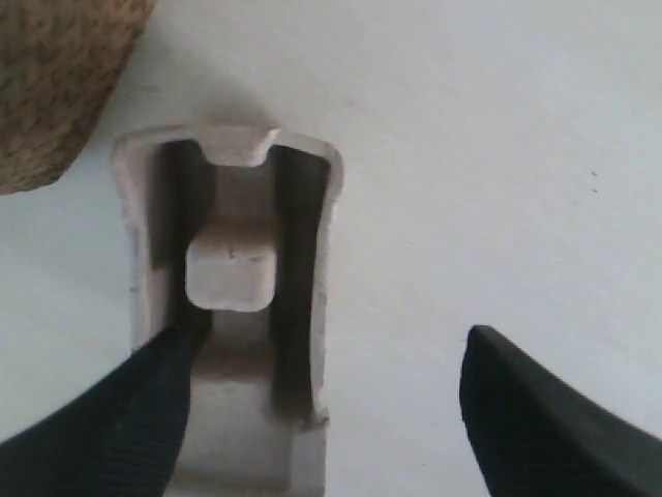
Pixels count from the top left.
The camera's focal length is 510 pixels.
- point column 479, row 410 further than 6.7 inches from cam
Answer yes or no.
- no
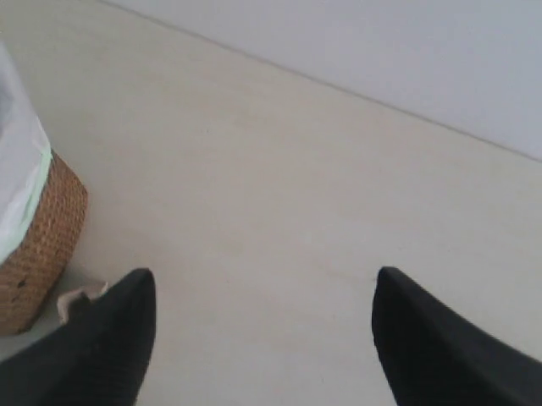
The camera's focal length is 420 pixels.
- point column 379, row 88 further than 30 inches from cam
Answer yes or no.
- no
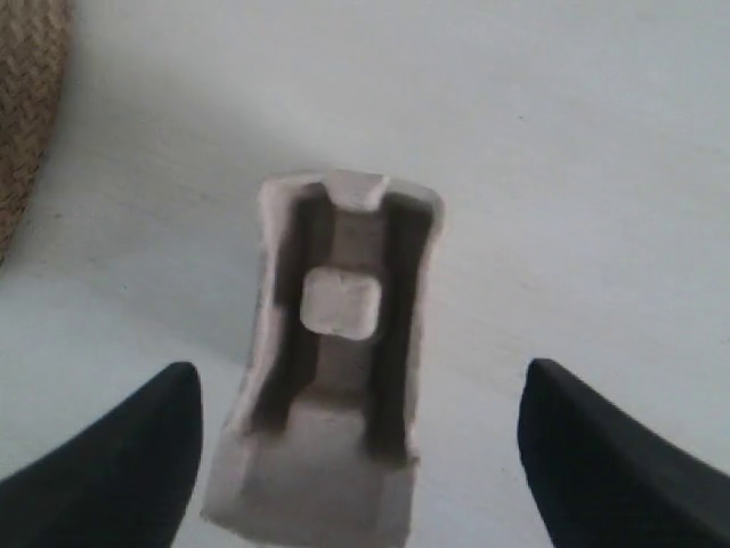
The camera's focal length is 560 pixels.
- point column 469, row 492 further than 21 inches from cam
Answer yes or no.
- no
